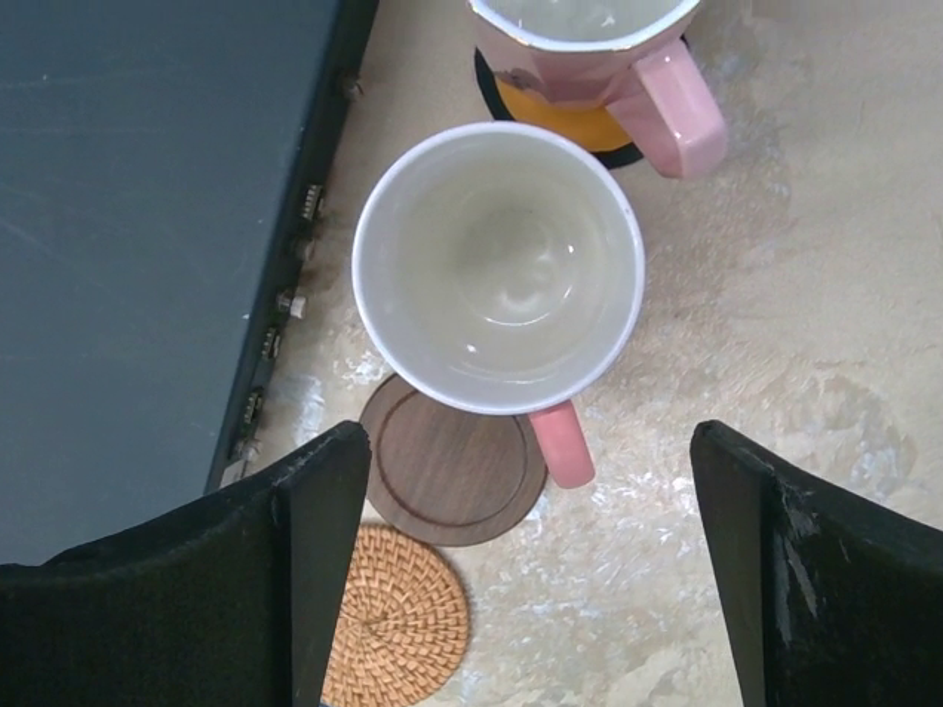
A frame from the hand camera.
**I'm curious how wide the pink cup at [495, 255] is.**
Roughly 8.1 centimeters

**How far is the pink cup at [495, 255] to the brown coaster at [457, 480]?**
Roughly 10.5 centimeters

